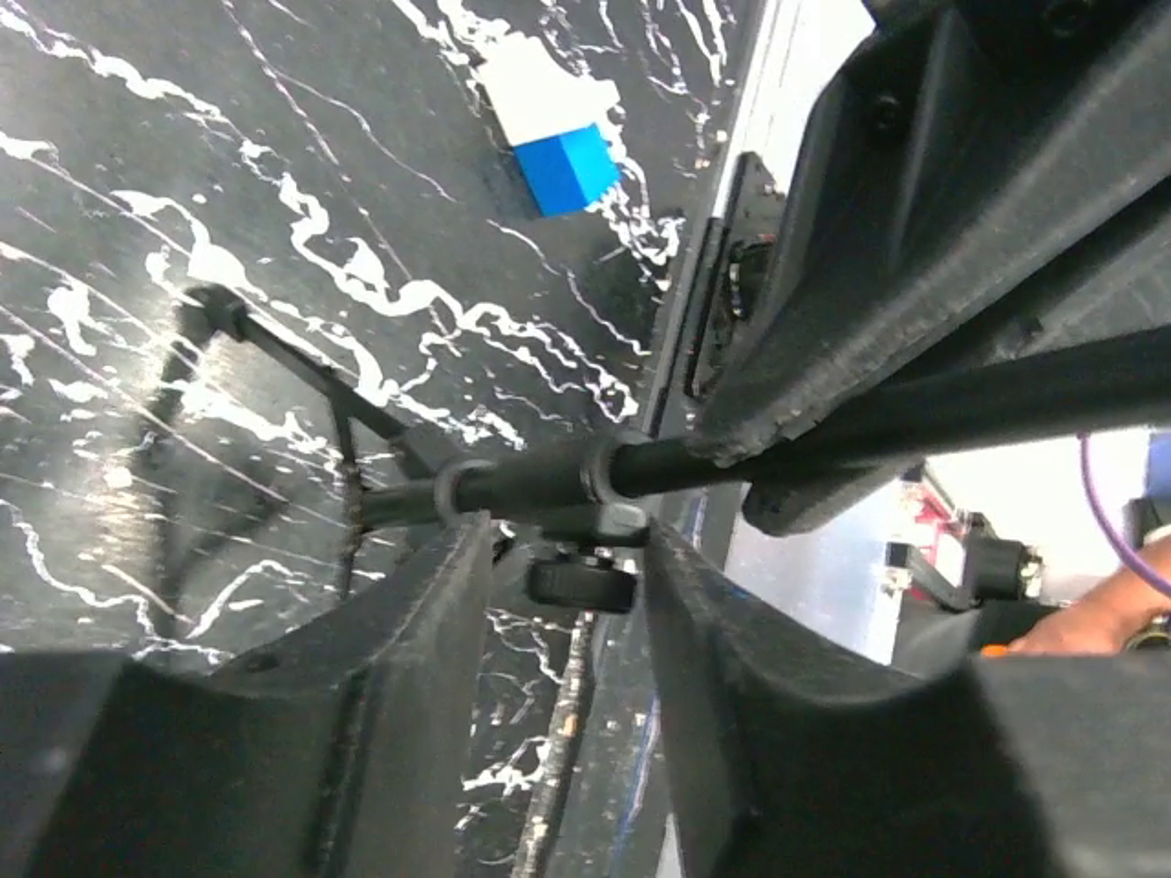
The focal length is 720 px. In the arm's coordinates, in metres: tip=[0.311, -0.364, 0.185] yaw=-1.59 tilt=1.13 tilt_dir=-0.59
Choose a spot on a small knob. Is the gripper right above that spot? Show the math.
Small knob: pixel (586, 580)
Spot straight below the gripper: (562, 532)
Offset right in the image ~ 0.001 m
Offset up in the image ~ -0.010 m
Image right, in the arm's axes = (cos(yaw), sin(yaw)) = (cos(-1.59), sin(-1.59)) = (-0.019, -1.000)
Image up, in the arm's axes = (-sin(yaw), cos(yaw)) = (1.000, -0.019)
Move = offset right * image right + offset up * image up = 0.001 * (-0.019, -1.000) + (-0.010) * (1.000, -0.019) = (-0.010, -0.001) m
Target = tip + move = (0.311, -0.364) + (-0.010, -0.001) = (0.301, -0.365) m
Length of the move = sqrt((-0.010)**2 + (-0.001)**2) = 0.010 m
Lined up (within 0.02 m)? 0.010 < 0.02, so yes
